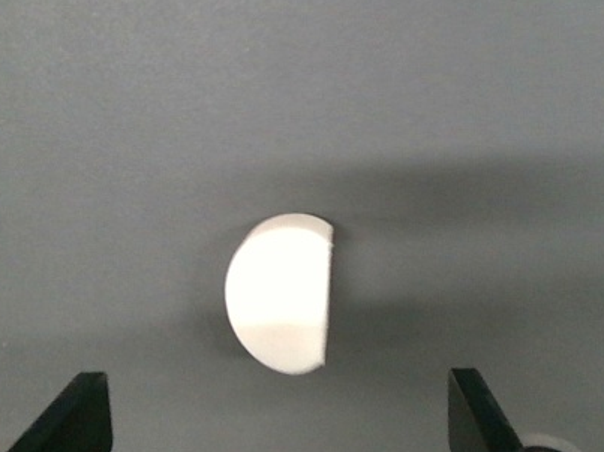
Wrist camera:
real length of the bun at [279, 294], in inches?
2.6 in
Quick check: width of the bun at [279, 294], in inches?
1.7 in
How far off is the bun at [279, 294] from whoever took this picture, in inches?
9.2 in
